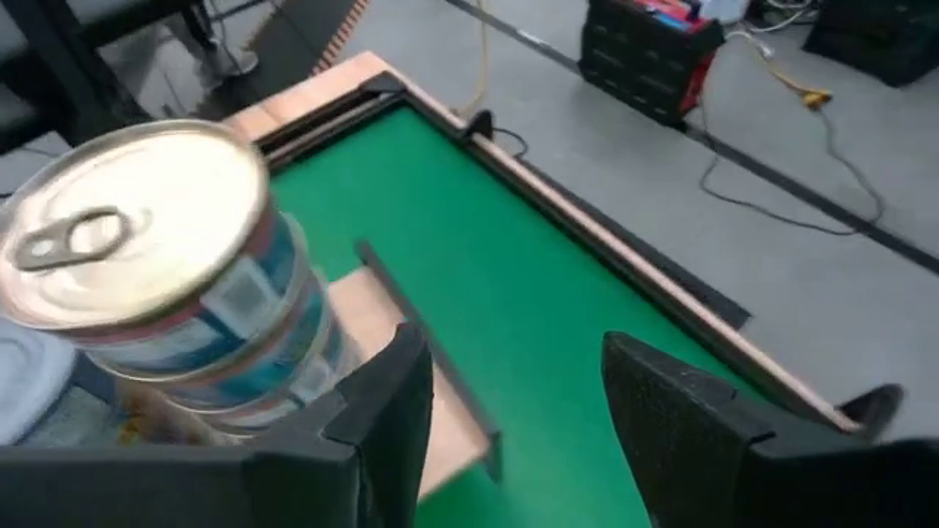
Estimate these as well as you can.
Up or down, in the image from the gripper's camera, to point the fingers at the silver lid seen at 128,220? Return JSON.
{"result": "up"}
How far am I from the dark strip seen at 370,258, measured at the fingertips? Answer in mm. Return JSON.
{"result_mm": 321}
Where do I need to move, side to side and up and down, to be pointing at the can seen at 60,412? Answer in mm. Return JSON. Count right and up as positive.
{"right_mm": -175, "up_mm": -63}
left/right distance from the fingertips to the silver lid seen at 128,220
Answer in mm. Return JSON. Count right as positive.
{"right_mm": -126}
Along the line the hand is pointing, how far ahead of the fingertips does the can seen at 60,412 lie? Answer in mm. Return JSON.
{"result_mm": 57}
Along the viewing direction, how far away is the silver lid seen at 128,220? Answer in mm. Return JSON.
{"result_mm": 155}
